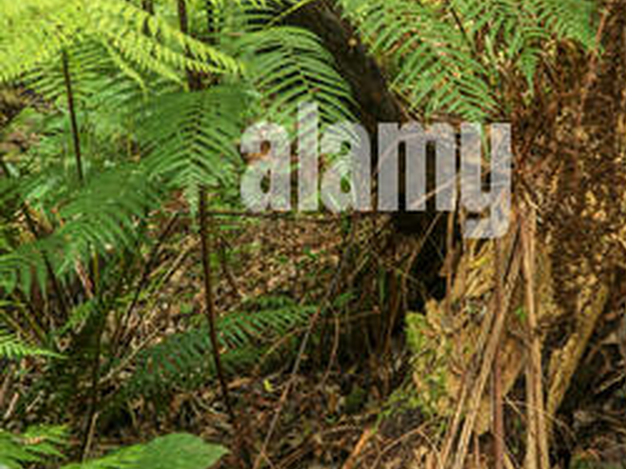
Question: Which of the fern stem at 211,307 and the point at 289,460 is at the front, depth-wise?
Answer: fern stem at 211,307

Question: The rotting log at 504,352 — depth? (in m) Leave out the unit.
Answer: 1.874

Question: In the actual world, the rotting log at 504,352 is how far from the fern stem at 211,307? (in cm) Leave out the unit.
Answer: 61.2

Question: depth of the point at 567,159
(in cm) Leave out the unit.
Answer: 177.5

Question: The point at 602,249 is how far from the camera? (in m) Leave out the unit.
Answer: 1.884

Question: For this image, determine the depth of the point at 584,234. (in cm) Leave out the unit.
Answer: 182.8

